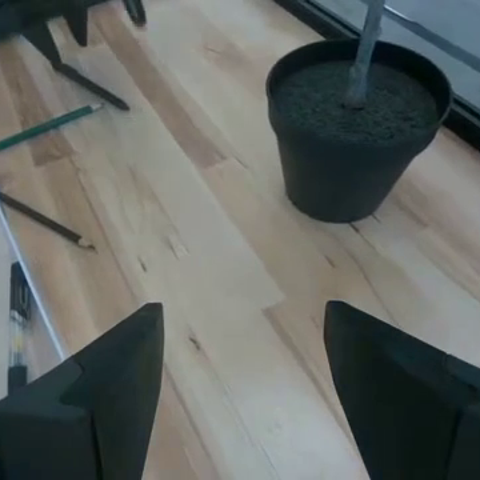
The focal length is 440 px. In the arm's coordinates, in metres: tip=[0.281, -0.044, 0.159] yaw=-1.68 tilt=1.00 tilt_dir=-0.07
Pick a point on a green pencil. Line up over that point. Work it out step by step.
Green pencil: pixel (90, 108)
Going straight down, the gripper lands at: (239, 456)
Offset right in the picture ≈ -0.143 m
Offset up in the picture ≈ 0.341 m
Picture right, in the arm's axes = (cos(yaw), sin(yaw)) = (cos(-1.68), sin(-1.68)) = (-0.109, -0.994)
Picture up, in the arm's axes = (-sin(yaw), cos(yaw)) = (0.994, -0.109)
Move = offset right × picture right + offset up × picture up = -0.143 × (-0.109, -0.994) + 0.341 × (0.994, -0.109) = (0.355, 0.105) m
Target = tip + move = (0.281, -0.044) + (0.355, 0.105) = (0.636, 0.061) m
Distance to move = √(0.355² + 0.105²) = 0.370 m
Lined up before the move (within 0.02 m)? 0.370 ≥ 0.02, so no
